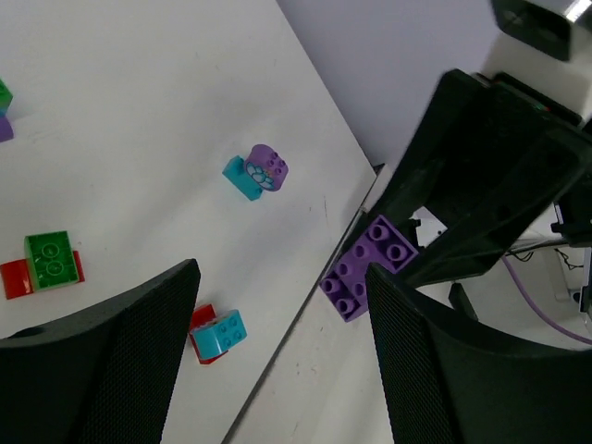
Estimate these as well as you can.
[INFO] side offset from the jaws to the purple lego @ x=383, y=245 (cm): 5.7 to the right
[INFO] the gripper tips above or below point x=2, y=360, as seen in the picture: above
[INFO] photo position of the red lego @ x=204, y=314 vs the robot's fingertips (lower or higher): lower
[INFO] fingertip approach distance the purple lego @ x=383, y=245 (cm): 4.5
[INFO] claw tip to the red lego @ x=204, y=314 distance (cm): 31.7
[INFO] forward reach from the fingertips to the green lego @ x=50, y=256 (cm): 9.2
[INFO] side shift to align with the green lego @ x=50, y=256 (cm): 20.8 to the left
